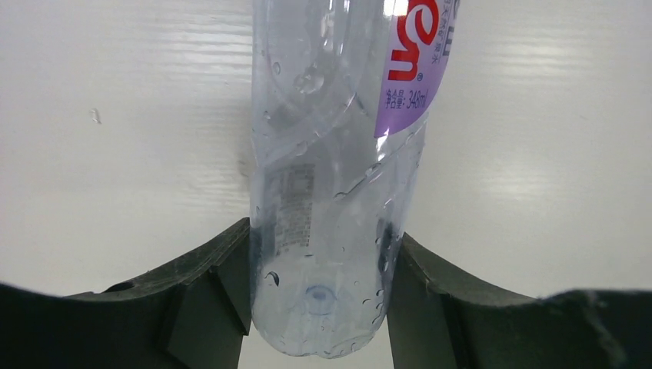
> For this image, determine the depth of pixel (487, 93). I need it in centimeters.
I'd estimate 17.5 cm.
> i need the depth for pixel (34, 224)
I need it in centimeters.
18.0 cm, roughly.
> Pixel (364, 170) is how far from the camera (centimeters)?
Pixel (364, 170) sits about 9.4 cm away.
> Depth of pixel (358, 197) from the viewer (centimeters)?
It's about 9.8 cm away.
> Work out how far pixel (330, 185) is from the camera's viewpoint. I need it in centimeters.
Close to 9.7 cm.
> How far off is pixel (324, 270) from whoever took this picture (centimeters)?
Its depth is about 10.6 cm.
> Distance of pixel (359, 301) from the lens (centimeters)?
Close to 11.2 cm.
